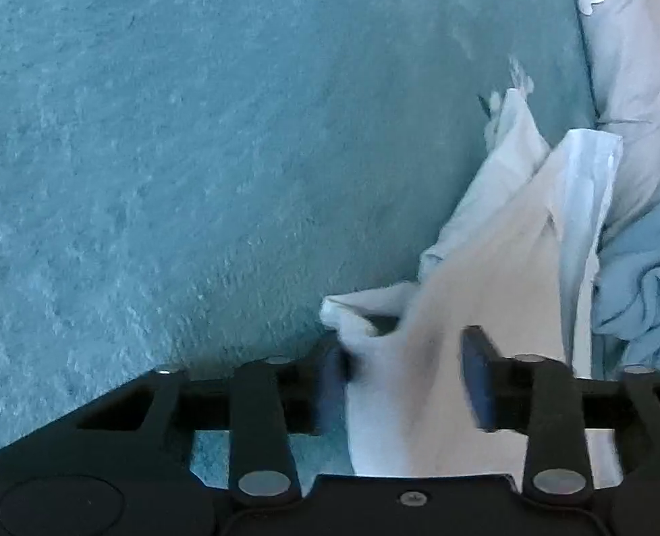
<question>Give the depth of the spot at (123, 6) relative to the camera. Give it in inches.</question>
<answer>4.0 in</answer>
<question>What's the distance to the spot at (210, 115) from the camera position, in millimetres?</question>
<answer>125 mm</answer>
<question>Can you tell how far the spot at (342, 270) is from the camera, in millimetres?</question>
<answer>166 mm</answer>
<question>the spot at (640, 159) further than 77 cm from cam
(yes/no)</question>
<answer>No</answer>
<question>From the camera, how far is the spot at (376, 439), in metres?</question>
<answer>0.152 m</answer>
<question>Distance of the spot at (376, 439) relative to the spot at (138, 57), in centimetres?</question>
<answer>12.8 cm</answer>
